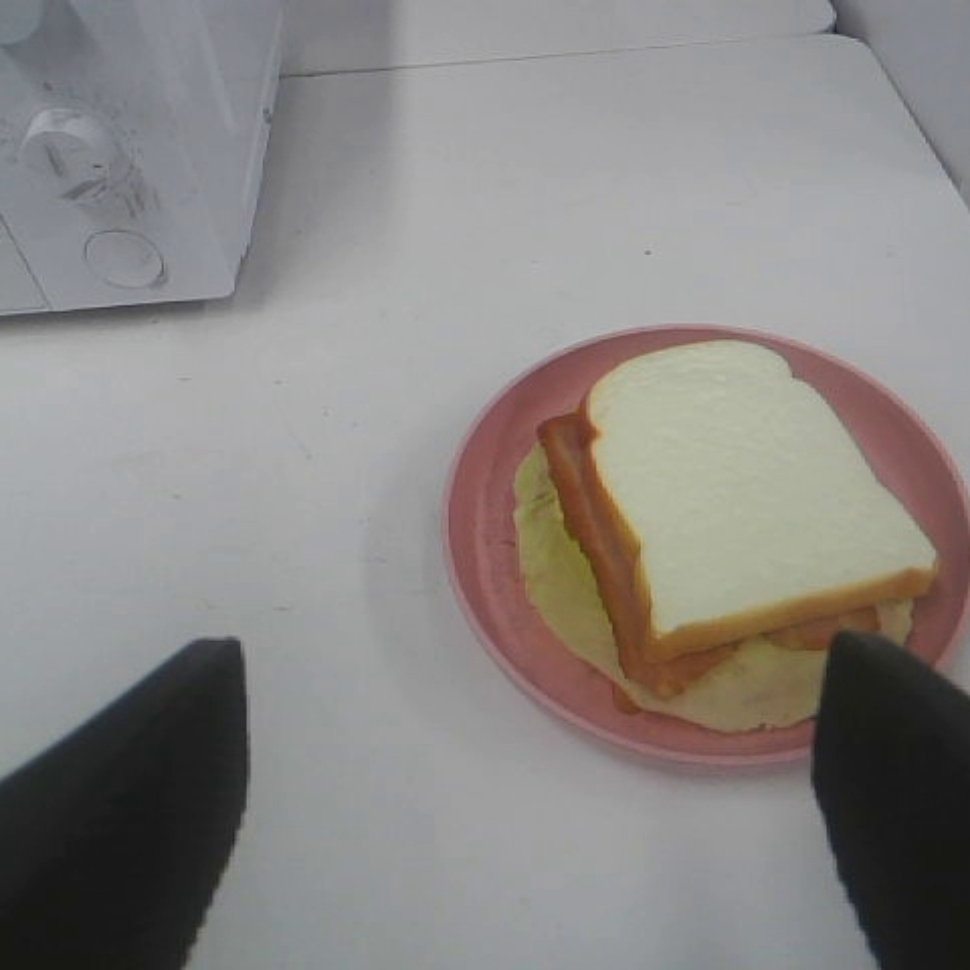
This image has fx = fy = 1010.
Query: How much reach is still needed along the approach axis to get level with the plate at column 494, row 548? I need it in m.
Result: Roughly 0.274 m.
